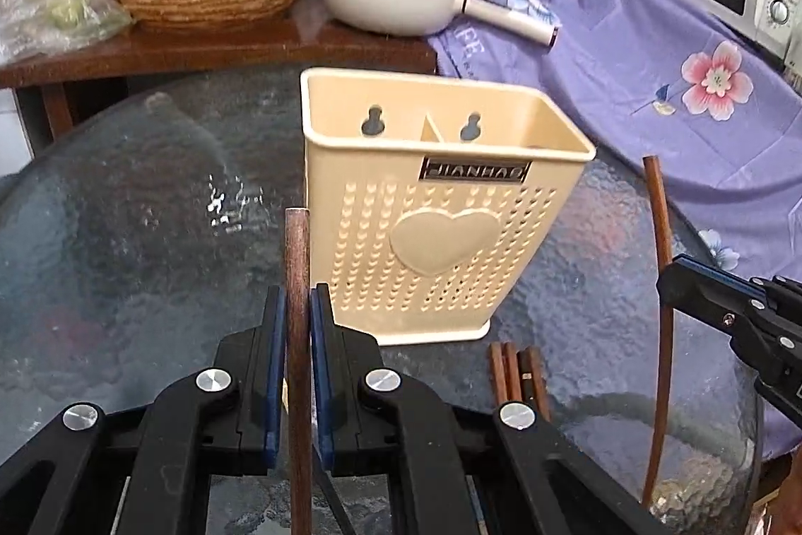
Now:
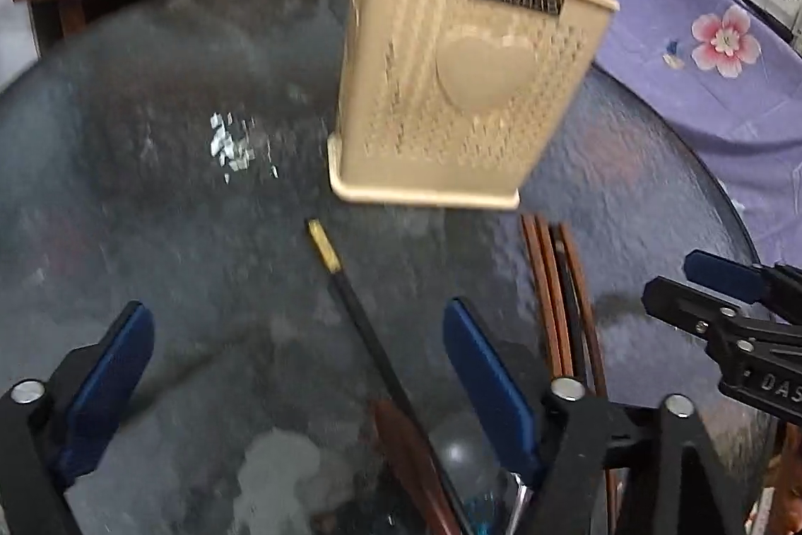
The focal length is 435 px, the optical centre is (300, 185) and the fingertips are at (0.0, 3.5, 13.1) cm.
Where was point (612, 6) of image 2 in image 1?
[585, 157]
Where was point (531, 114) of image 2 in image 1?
[496, 265]
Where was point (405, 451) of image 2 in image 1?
out of view
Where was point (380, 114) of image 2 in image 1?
[337, 282]
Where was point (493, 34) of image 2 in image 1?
[450, 207]
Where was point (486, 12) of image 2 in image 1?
[441, 189]
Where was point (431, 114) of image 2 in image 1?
[390, 278]
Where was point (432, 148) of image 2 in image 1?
[395, 303]
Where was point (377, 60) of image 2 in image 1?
[328, 240]
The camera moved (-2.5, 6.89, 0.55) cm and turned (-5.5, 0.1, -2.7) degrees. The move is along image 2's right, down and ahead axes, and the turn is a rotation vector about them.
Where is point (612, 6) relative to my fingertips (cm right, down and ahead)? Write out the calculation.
Match in image 1: (585, 157)
Lens distortion: too large to triangulate
Estimated depth ≈ 16.8 cm
Right of the camera ≈ 16.2 cm
Down from the camera ≈ -9.3 cm
Offset = (right, down, depth) - fingertips = (16.2, -9.3, 16.8) - (0.0, 3.5, 13.1) = (16.2, -12.8, 3.7) cm
If I closed now, would that point be between the fingertips? no
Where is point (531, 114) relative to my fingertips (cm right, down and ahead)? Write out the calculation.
Match in image 1: (496, 265)
Lens distortion: too large to triangulate
Estimated depth ≈ 22.2 cm
Right of the camera ≈ 13.2 cm
Down from the camera ≈ -4.1 cm
Offset = (right, down, depth) - fingertips = (13.2, -4.1, 22.2) - (0.0, 3.5, 13.1) = (13.2, -7.6, 9.1) cm
If I closed now, would that point be between the fingertips? no
